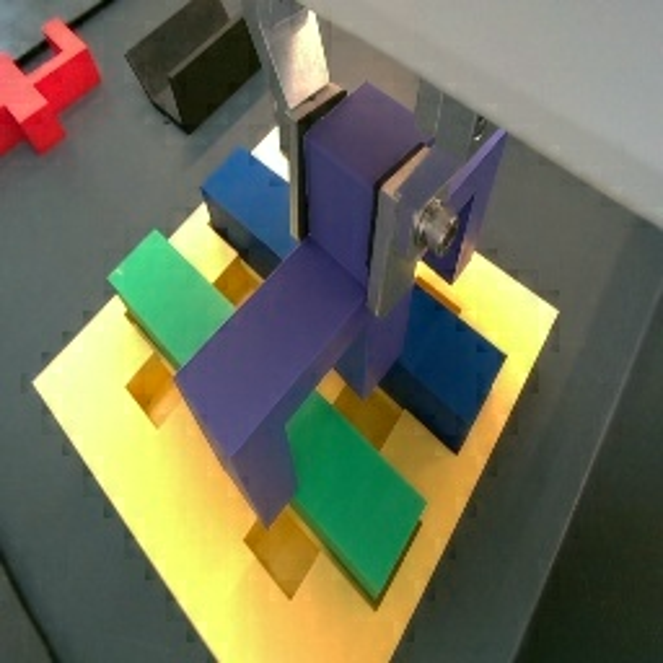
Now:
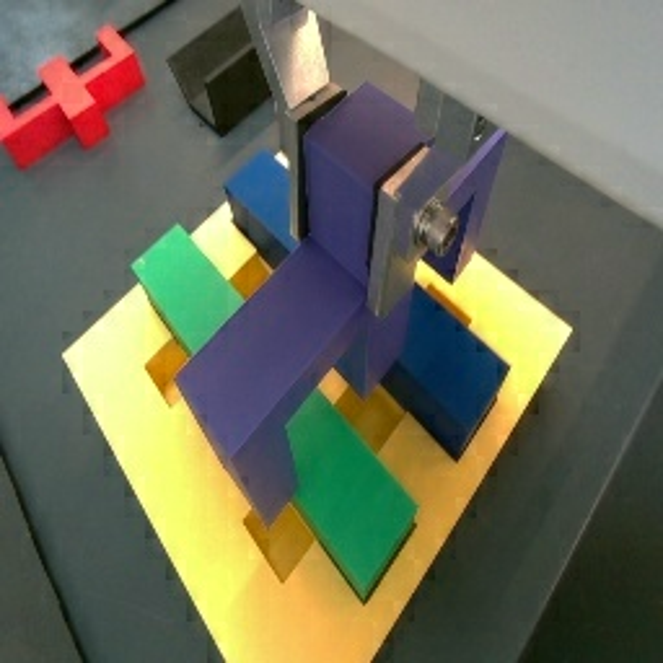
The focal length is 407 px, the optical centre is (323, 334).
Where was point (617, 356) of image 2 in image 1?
[596, 331]
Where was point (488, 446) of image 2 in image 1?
[486, 435]
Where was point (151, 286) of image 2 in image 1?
[131, 297]
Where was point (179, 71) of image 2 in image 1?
[139, 66]
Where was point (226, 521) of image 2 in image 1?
[227, 541]
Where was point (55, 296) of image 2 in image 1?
[17, 316]
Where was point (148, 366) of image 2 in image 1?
[130, 386]
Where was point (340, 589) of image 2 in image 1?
[350, 597]
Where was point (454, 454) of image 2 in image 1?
[454, 447]
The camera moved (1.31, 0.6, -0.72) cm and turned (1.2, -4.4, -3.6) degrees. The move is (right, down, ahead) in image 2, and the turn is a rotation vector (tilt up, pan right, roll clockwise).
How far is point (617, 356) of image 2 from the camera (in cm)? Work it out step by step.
In image 1: (596, 331)
Lens distortion: small
Without the rotation = (596, 331) rotated by (-1.2, 4.4, 3.6) degrees = (643, 359)
Disparity in x = 643 - 617 = 26 px
Pixels from centre = 643 - 323 = 320 px
Depth = (focal length * move right - pixels from centre * move ahead) / disparity = (407 * 1.31 - 320 * (-0.72)) / 26 = (533.17 - (-230.4)) / 26 = 763.57 / 26 = 29.4 cm
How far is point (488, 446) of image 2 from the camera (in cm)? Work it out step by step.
In image 1: (486, 435)
Lens distortion: small, but non-square pixels can throw off triangulation
Depth: about 21.7 cm
